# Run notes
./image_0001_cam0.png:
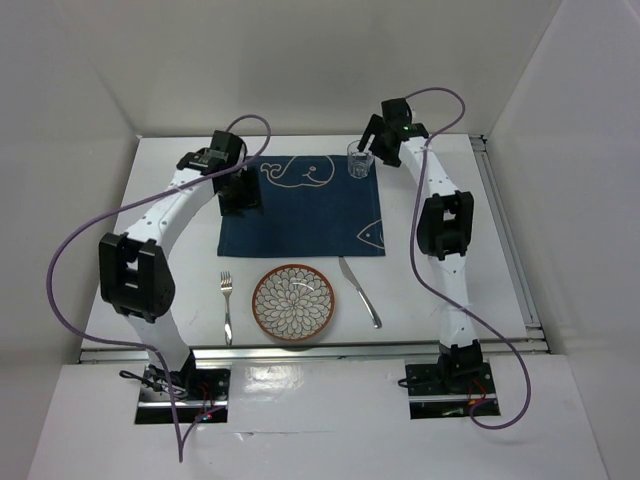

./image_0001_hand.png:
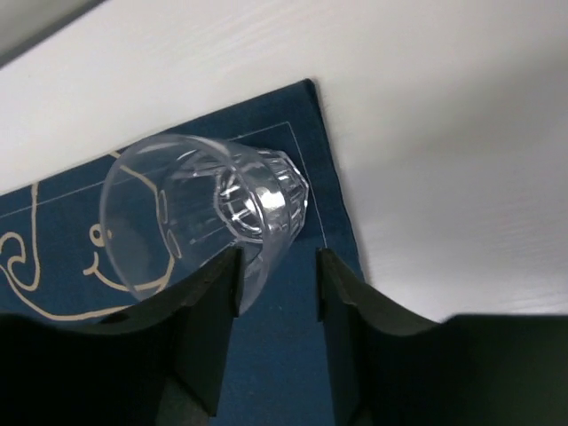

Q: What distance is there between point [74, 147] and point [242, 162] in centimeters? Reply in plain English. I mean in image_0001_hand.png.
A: Just about 17 cm.
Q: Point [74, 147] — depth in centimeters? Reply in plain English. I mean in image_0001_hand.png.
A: It's about 27 cm away.
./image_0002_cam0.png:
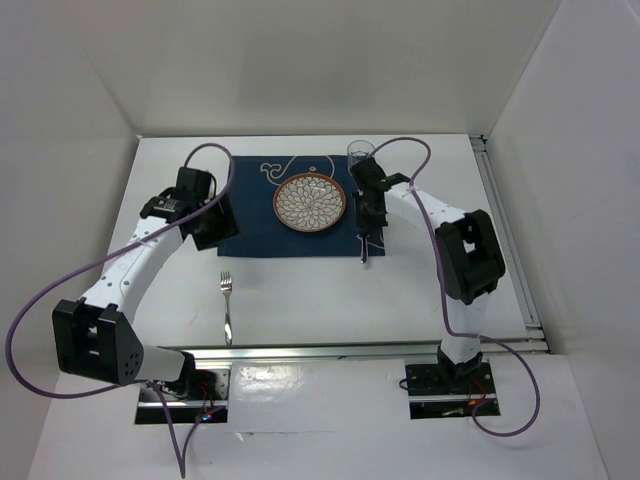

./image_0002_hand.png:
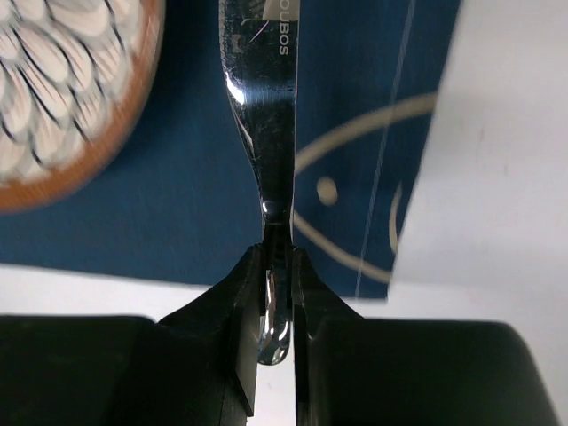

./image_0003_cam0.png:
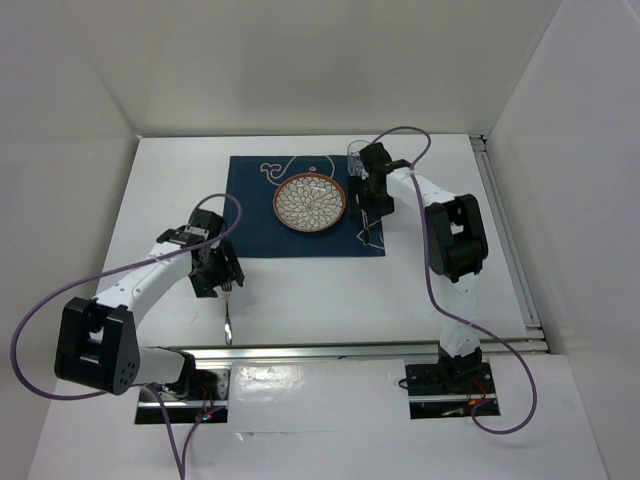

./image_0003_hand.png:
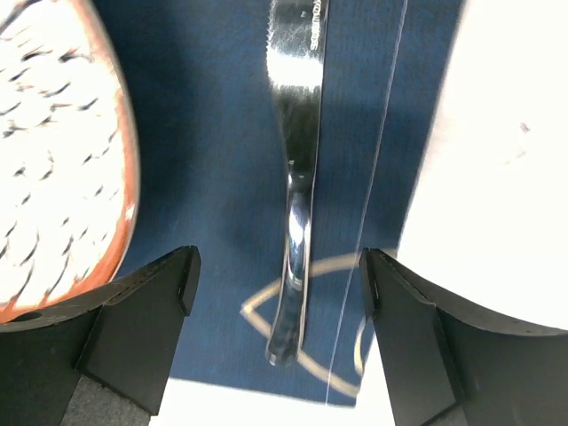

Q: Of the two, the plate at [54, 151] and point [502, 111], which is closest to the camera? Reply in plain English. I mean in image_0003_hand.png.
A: I'd say point [502, 111].
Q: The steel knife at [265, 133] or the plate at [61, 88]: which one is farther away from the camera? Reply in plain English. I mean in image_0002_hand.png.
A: The plate.
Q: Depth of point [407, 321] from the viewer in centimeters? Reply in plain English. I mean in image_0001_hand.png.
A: The depth is 7 cm.
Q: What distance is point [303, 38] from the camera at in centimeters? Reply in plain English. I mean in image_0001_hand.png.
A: It's roughly 20 cm from the lens.
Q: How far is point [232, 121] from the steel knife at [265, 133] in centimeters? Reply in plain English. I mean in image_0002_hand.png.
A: About 5 cm.
